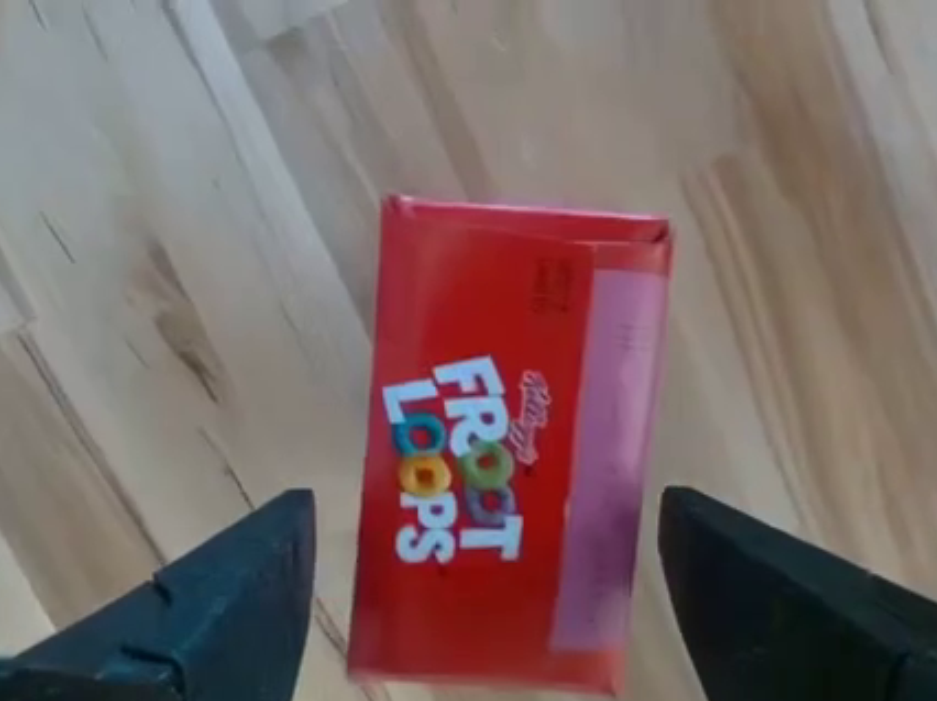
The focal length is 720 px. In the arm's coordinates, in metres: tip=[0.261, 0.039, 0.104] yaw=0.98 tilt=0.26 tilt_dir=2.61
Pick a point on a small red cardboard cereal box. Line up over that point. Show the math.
Small red cardboard cereal box: at (522, 288)
Where the gripper would land: (499, 516)
Offset right in the image ≈ 0.003 m
Offset up in the image ≈ 0.035 m
Image right, in the arm's axes = (cos(yaw), sin(yaw)) = (cos(0.98), sin(0.98)) = (0.557, 0.830)
Image up, in the arm's axes = (-sin(yaw), cos(yaw)) = (-0.830, 0.557)
Move = offset right * image right + offset up * image up = 0.003 * (0.557, 0.830) + 0.035 * (-0.830, 0.557) = (-0.027, 0.022) m
New position = tip + move = (0.261, 0.039) + (-0.027, 0.022) = (0.234, 0.061) m
Distance to move = sqrt((-0.027)^2 + 0.022^2) = 0.035 m
Lined up already (within 0.02 m)? 0.035 >= 0.02, so no
